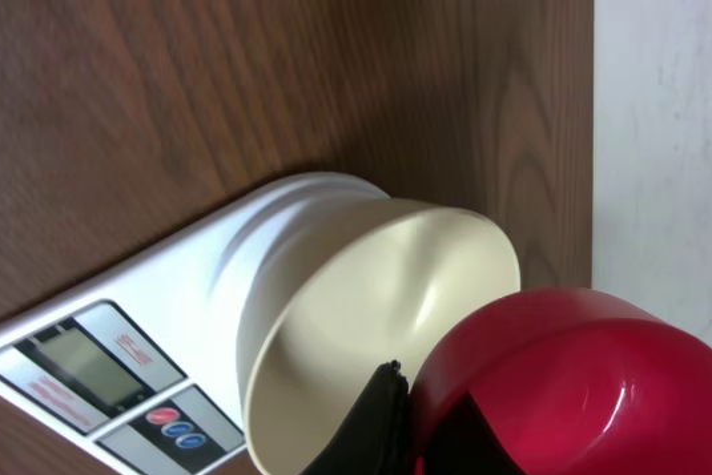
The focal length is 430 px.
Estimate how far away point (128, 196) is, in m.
0.208
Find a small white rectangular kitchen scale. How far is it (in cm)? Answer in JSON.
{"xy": [113, 359], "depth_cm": 21.4}
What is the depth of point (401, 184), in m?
0.307
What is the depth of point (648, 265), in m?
0.468
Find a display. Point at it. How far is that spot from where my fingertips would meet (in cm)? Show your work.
Where the fingertips would meet: pixel (416, 393), depth ≈ 9.5 cm
Display: pixel (72, 350), depth ≈ 20.2 cm
Ahead = object depth − fingertip depth = 20.2 − 9.5 = 10.7 cm
Right of the fingertips ≈ -16.3 cm
Down from the fingertips ≈ 1.8 cm
Total distance = √(ahead² + right² + down²) = √(10.7² + (-16.3)² + 1.8²) = 19.6 cm
